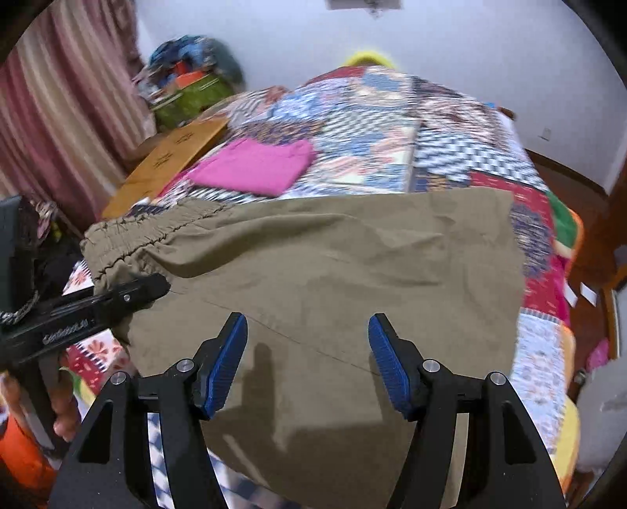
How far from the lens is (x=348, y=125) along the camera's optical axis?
49.6 centimetres

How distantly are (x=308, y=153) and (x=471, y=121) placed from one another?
1.206ft

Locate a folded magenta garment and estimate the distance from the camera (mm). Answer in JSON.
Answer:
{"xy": [255, 166], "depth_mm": 427}

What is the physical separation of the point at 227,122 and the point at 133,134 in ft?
3.564

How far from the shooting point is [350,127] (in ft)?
1.609

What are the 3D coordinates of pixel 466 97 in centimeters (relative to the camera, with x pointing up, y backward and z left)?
(41.5, -41.1, -41.0)

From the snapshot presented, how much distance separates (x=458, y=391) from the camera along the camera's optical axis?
0.202 ft

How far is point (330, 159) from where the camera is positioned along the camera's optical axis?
0.338 meters

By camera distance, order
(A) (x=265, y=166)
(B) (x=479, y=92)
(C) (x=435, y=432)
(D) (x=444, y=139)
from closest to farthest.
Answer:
1. (C) (x=435, y=432)
2. (D) (x=444, y=139)
3. (A) (x=265, y=166)
4. (B) (x=479, y=92)

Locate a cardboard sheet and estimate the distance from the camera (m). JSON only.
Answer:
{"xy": [169, 157], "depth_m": 0.689}

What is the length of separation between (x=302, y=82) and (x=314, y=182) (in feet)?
4.702

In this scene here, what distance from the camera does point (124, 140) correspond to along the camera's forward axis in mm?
1162

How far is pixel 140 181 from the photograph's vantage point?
64.2 cm

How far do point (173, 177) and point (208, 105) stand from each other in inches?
42.25

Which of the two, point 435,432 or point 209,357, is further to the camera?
point 209,357

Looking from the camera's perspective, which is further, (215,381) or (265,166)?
(265,166)

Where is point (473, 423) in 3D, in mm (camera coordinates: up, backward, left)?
(-58, -55, -59)

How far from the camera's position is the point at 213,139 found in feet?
2.320

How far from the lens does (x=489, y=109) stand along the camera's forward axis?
373 mm

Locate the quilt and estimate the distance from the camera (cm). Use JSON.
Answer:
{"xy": [451, 137], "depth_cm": 33.5}
